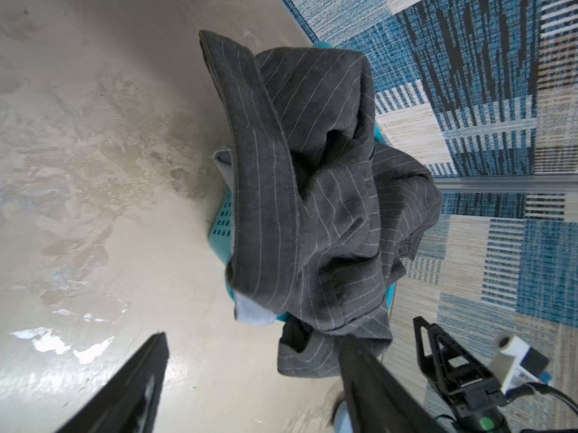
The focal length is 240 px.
depth of the surface at [353, 118]
Tell me briefly.

Depth: 20.1 centimeters.

Tell me: the surface at [227, 368] or the surface at [479, 214], which is nearer the camera? Answer in a sentence.

The surface at [227, 368] sits closer.

Quick one: the surface at [454, 78] or the surface at [225, 200], which is farther out from the camera? Answer in a sentence.

The surface at [454, 78] is further.

